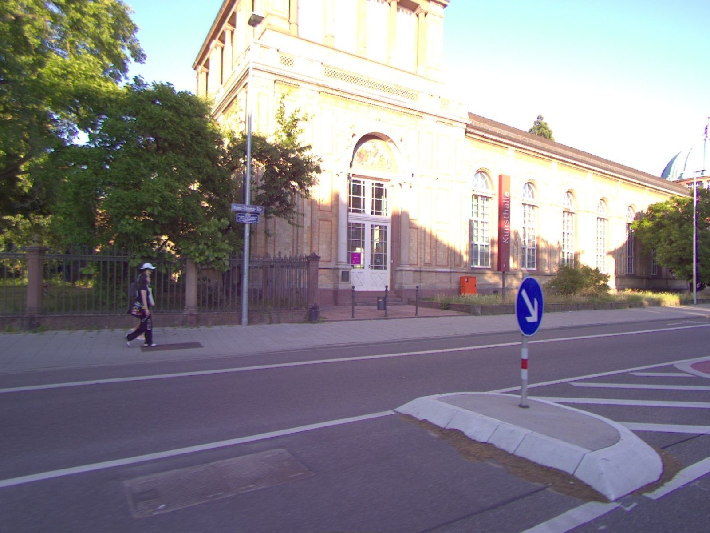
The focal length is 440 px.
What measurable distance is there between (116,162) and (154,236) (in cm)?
231

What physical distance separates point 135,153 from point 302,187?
630cm

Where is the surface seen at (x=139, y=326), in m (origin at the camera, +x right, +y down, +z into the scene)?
(-4.69, 1.25, 9.32)

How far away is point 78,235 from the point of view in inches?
443

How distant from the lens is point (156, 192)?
1062 centimetres

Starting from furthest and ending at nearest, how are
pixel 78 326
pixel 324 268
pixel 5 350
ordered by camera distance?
pixel 324 268, pixel 78 326, pixel 5 350

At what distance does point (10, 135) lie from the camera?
9827mm

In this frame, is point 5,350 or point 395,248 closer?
point 5,350

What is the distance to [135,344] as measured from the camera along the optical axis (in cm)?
922

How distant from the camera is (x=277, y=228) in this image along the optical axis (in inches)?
729

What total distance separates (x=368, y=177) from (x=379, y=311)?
801cm

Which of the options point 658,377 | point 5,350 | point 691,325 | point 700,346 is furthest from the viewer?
point 691,325

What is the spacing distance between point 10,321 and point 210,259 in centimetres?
485

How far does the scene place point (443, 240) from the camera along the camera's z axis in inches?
927

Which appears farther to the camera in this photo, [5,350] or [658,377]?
[5,350]

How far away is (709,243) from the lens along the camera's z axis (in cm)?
3340

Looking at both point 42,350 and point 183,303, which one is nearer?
point 42,350

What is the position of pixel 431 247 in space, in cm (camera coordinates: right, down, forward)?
(401, -98, 2308)

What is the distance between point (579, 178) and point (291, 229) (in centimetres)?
2499

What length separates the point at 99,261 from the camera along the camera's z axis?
1155 cm

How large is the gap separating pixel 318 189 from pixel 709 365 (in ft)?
49.1

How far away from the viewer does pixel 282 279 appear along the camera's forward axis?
51.8ft

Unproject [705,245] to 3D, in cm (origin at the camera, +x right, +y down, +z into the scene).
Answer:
(2511, -144, 3231)
